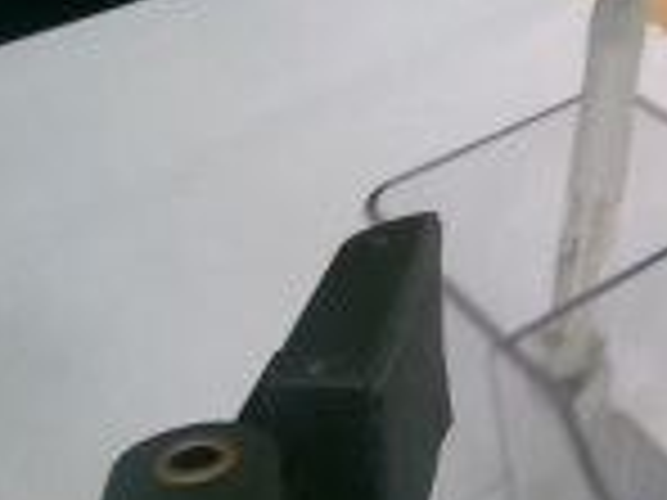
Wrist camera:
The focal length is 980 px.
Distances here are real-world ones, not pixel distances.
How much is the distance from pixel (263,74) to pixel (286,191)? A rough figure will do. roughly 88 mm
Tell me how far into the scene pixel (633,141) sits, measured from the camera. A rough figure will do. roughly 191 mm
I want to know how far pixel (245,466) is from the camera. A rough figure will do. roughly 70 mm
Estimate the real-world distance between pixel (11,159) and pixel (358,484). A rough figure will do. roughly 365 mm
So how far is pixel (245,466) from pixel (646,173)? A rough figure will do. roughly 142 mm
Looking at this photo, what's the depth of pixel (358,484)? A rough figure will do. roughly 75 mm
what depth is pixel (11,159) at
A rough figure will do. roughly 415 mm
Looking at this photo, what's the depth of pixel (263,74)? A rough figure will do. roughly 434 mm
